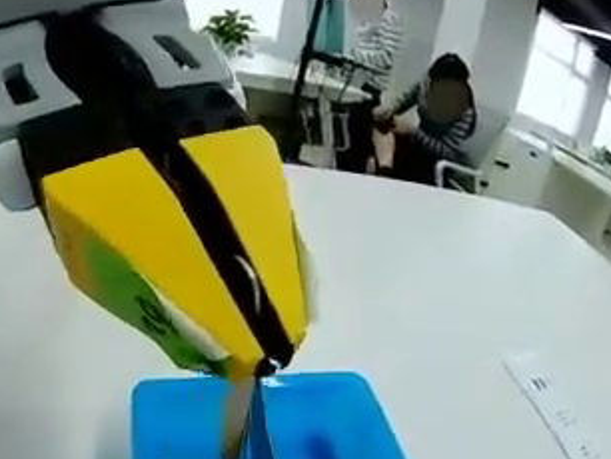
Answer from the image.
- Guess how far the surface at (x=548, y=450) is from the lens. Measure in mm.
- around 260 millimetres
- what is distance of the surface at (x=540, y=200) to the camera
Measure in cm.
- around 266.3 centimetres
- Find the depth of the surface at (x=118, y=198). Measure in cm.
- around 6.9 centimetres
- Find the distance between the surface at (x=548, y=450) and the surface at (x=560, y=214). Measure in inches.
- around 117.5 inches
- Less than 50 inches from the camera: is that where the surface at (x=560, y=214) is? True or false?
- false
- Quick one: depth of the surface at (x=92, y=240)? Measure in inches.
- around 2.6 inches
